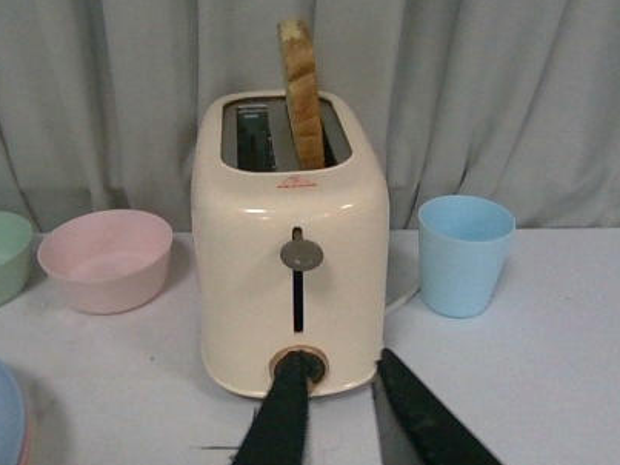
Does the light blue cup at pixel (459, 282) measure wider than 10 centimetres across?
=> nope
